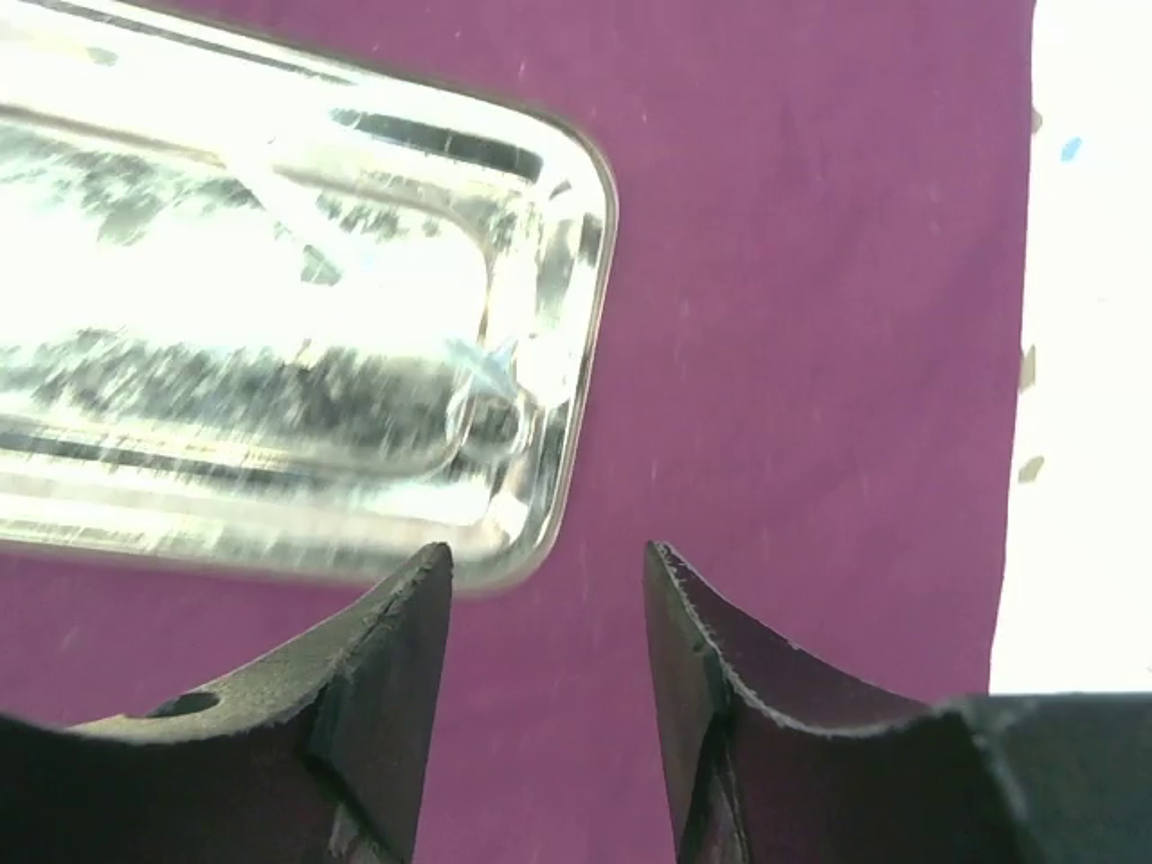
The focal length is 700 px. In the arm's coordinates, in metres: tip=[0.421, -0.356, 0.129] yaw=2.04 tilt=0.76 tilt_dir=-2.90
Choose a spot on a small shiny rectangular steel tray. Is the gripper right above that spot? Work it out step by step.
Small shiny rectangular steel tray: pixel (301, 279)
Where the gripper would land: (500, 476)
Error right in the image ≈ -0.064 m
Error up in the image ≈ 0.066 m
Image right, in the arm's axes = (cos(yaw), sin(yaw)) = (cos(2.04), sin(2.04)) = (-0.452, 0.892)
Image up, in the arm's axes = (-sin(yaw), cos(yaw)) = (-0.892, -0.452)
Move = error right × image right + error up × image up = -0.064 × (-0.452, 0.892) + 0.066 × (-0.892, -0.452) = (-0.030, -0.087) m
New position = tip + move = (0.421, -0.356) + (-0.030, -0.087) = (0.391, -0.443) m
Length of the move = √((-0.030)² + (-0.087)²) = 0.092 m
Lined up (within 0.02 m)? 0.092 ≥ 0.02, so no
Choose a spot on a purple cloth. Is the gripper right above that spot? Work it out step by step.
Purple cloth: pixel (801, 409)
Where the gripper would land: (500, 476)
Error right in the image ≈ 0.116 m
Error up in the image ≈ 0.022 m
Image right, in the arm's axes = (cos(yaw), sin(yaw)) = (cos(2.04), sin(2.04)) = (-0.452, 0.892)
Image up, in the arm's axes = (-sin(yaw), cos(yaw)) = (-0.892, -0.452)
Move = error right × image right + error up × image up = 0.116 × (-0.452, 0.892) + 0.022 × (-0.892, -0.452) = (-0.072, 0.094) m
New position = tip + move = (0.421, -0.356) + (-0.072, 0.094) = (0.349, -0.262) m
Length of the move = √((-0.072)² + 0.094²) = 0.118 m
Lined up (within 0.02 m)? 0.118 ≥ 0.02, so no
